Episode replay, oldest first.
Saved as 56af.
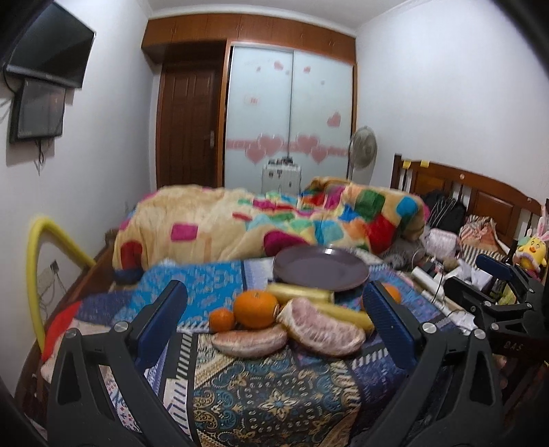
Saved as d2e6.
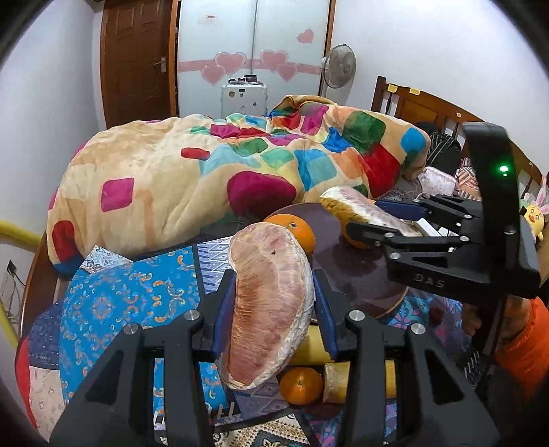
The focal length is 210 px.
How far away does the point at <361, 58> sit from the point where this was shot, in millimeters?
about 1333 mm
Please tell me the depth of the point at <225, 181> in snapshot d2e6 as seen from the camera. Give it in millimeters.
about 406 mm
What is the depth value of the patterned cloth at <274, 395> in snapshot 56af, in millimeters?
about 165 mm
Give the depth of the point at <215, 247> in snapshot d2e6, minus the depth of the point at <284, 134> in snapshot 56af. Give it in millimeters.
-1884 mm
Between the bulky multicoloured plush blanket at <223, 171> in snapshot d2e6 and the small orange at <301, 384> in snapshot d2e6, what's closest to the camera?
the small orange
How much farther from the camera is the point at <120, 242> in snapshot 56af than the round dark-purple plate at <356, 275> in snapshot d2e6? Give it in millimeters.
379 mm
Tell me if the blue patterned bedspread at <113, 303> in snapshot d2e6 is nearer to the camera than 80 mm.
no
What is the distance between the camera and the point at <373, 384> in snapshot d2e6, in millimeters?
about 43 mm
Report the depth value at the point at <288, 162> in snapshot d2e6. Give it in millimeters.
about 522 mm
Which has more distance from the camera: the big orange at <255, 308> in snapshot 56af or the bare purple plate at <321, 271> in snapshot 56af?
the bare purple plate
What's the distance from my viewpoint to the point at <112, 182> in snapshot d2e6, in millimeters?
about 386 mm
